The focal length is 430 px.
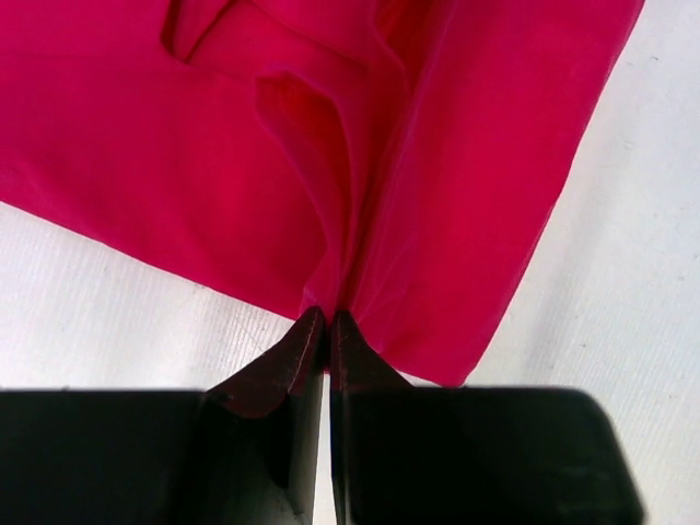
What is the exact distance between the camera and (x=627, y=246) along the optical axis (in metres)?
0.271

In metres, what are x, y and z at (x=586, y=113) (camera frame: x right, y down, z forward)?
(0.138, -0.089, 0.242)

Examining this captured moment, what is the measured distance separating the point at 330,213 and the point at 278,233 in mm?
58

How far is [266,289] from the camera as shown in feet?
0.819

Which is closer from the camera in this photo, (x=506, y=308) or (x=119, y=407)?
(x=119, y=407)

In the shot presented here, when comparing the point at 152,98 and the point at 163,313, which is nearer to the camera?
the point at 152,98

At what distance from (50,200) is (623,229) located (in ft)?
1.126

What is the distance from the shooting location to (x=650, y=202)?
0.881ft

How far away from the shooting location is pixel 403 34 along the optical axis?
0.225 m

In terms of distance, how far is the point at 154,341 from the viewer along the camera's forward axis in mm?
258

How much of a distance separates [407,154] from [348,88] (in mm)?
49

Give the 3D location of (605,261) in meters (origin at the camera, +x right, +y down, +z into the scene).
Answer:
(0.167, -0.005, 0.272)

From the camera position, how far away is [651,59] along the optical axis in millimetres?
257

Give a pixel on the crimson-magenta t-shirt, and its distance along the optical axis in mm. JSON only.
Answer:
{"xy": [219, 164], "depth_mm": 239}

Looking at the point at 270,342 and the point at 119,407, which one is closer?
the point at 119,407

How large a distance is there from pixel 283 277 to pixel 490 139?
0.457 feet

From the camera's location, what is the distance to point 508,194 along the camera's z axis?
24.3 centimetres

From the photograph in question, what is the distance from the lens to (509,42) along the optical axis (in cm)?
22.7
